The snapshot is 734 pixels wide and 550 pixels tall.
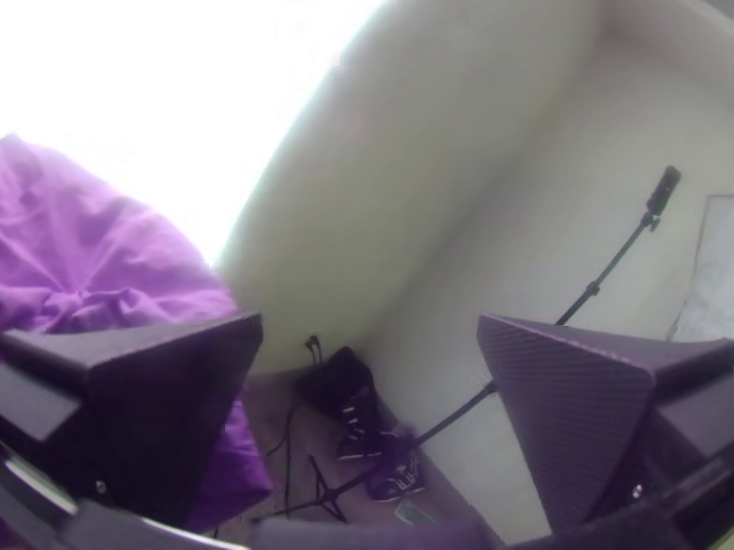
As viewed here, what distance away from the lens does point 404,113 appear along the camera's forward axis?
0.74m

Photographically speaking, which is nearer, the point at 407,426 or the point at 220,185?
the point at 220,185

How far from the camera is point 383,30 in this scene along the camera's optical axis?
537mm

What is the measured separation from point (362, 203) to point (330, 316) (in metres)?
0.50

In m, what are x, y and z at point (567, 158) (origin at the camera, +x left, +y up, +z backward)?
(-0.744, 0.413, -1.091)

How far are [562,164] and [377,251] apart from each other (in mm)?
760

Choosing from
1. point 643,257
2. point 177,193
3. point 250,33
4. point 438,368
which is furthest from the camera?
point 438,368

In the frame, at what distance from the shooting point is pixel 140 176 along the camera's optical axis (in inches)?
18.81

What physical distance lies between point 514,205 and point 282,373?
3.755 ft

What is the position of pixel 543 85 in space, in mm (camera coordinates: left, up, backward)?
(-602, 625, -944)

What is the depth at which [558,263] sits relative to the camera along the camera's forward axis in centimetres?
114.2

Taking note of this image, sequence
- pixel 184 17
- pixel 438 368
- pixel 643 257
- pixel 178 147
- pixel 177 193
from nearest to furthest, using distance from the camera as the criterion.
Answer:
pixel 184 17 → pixel 178 147 → pixel 177 193 → pixel 643 257 → pixel 438 368

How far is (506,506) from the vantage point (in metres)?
1.29

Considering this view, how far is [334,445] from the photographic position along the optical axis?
1.45 meters

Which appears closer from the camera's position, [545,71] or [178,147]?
[178,147]

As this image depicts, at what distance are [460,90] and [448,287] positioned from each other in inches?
32.28

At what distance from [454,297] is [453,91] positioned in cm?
84.6

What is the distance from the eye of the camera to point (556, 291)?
115.1 centimetres

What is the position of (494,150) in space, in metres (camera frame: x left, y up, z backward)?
(-0.431, 0.411, -1.067)

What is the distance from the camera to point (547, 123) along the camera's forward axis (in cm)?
111.7

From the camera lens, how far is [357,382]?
5.354 ft

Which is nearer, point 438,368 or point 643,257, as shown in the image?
point 643,257

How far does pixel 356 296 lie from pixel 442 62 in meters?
0.82
